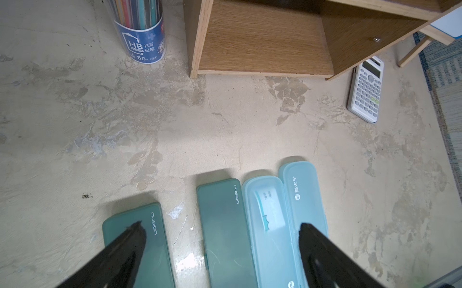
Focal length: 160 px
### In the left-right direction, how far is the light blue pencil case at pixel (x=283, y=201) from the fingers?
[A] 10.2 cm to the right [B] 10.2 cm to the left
A

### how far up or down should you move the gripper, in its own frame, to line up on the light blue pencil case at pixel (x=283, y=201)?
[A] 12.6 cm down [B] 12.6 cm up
A

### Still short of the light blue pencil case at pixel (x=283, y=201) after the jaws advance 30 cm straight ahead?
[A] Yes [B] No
B

